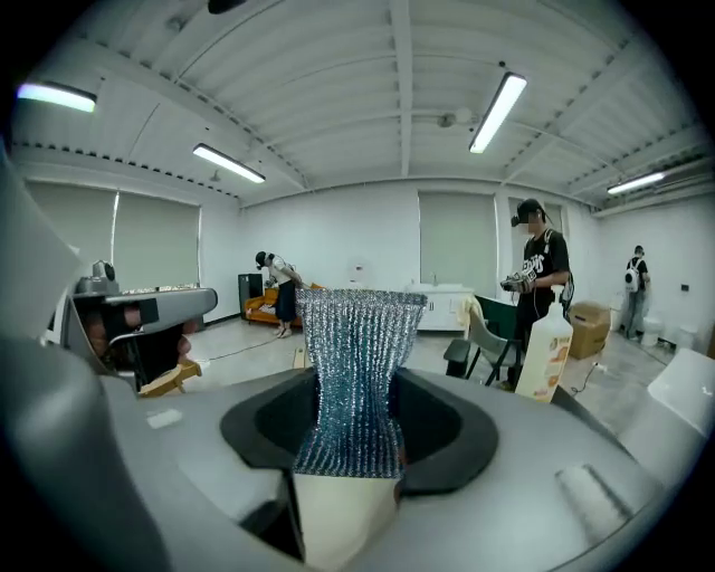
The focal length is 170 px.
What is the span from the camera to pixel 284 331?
8.930 feet

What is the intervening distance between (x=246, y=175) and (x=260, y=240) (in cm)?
163.7

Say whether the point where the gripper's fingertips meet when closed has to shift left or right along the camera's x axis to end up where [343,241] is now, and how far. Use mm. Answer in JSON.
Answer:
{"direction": "left", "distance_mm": 241}

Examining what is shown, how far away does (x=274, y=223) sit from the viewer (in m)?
3.21

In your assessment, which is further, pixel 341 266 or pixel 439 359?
pixel 341 266

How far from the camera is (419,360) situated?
190.0 centimetres

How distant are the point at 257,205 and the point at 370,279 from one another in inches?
119.19

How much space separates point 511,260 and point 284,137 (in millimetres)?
4050

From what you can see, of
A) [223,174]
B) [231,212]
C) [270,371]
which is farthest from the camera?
[231,212]

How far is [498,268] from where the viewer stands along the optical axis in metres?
2.54

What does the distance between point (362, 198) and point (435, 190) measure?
4.254 ft

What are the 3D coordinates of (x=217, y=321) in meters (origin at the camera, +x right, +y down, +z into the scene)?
(-3.032, 0.778, 2.982)

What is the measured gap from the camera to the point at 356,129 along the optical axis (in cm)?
161.1

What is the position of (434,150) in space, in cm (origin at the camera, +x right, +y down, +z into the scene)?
(111.8, -197.1, 193.4)

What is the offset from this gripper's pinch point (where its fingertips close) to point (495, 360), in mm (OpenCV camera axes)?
(1033, 505, 873)

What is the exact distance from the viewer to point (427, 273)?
9.095 feet

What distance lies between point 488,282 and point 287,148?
3898 mm

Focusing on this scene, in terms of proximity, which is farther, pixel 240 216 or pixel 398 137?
pixel 240 216

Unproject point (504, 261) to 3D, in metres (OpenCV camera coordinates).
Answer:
(2.632, -0.418, 2.429)

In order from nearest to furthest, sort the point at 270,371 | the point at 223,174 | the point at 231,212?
1. the point at 270,371
2. the point at 223,174
3. the point at 231,212

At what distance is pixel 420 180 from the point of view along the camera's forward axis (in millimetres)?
2578

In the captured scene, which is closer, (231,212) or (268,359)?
(268,359)

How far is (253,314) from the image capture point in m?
2.90

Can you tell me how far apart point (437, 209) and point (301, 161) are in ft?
7.87

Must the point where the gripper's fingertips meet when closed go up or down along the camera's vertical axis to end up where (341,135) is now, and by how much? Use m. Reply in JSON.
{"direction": "up", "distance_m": 1.973}

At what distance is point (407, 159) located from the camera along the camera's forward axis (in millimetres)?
2008

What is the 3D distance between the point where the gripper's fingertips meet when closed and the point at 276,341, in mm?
2789
